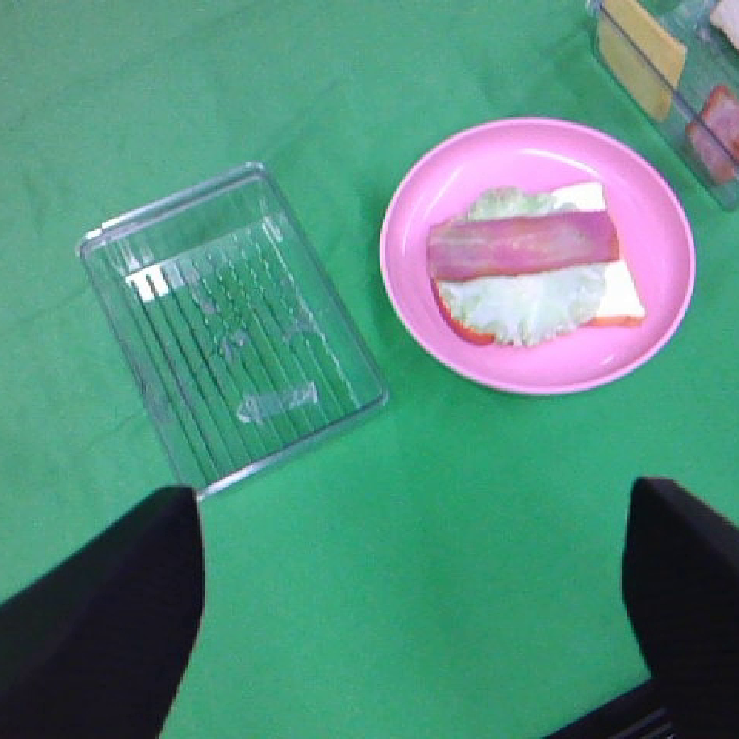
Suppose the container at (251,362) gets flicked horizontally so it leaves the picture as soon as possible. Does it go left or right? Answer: left
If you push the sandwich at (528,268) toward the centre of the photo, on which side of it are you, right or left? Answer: right
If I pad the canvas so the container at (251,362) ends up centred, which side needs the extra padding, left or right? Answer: left
